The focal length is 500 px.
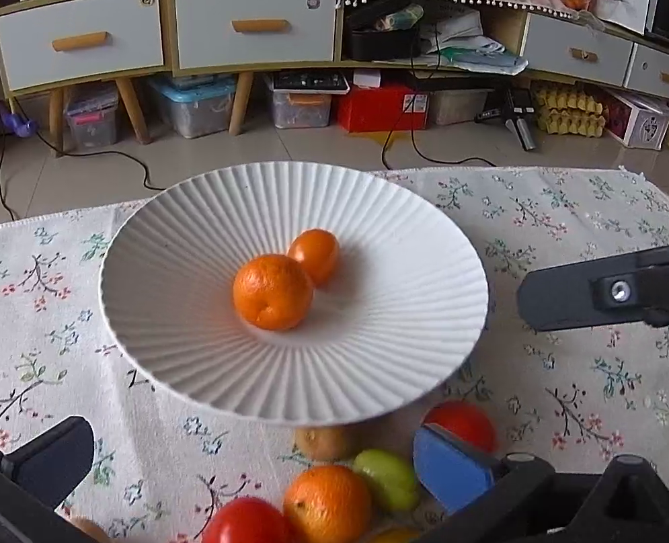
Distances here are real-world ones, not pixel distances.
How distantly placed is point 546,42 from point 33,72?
1285mm

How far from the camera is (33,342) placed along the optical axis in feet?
0.826

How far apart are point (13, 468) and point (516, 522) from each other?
10.0cm

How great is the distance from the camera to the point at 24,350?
247 millimetres

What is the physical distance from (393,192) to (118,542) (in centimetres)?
26.1

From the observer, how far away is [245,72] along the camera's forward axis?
1.089 m

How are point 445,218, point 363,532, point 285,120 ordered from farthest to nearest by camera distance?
point 285,120, point 445,218, point 363,532

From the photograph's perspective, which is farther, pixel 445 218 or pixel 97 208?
pixel 97 208

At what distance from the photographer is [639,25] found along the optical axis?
1240 mm

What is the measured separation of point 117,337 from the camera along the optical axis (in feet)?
0.684

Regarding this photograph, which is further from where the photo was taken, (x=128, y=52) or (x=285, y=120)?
(x=285, y=120)

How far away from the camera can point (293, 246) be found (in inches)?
11.46

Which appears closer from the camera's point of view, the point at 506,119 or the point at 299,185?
the point at 299,185

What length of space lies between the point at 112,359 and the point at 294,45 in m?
0.983

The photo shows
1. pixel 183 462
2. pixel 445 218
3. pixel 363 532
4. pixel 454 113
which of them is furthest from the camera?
pixel 454 113

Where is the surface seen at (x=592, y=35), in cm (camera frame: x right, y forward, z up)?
(78.6, 122.6, 69.7)

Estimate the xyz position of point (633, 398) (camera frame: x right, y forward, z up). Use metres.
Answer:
(0.192, 0.269, -0.074)

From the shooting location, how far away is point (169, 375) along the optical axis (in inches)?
7.90

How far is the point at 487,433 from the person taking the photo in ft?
0.683

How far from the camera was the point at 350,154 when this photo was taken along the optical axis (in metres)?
1.152

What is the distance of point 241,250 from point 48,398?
0.145 m

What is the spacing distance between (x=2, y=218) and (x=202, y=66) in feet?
1.787

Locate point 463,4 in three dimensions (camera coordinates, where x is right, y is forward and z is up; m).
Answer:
(0.359, 1.150, 0.695)
